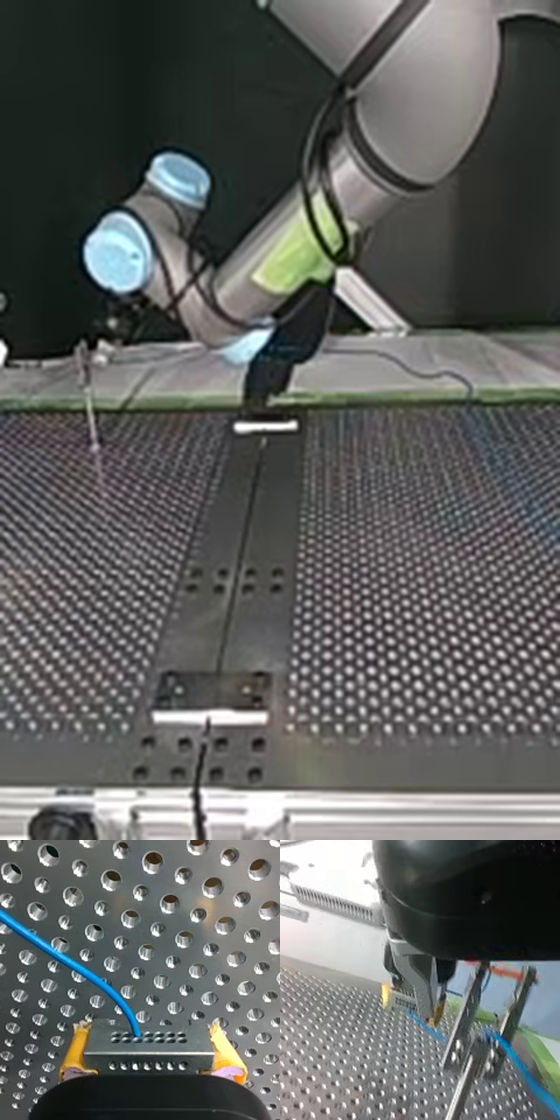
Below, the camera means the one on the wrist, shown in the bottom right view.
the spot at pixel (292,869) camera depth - 29.3 centimeters
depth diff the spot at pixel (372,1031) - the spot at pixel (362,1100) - 13.6 centimeters
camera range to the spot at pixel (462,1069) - 21.0 centimeters
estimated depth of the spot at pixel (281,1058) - 36.7 centimeters
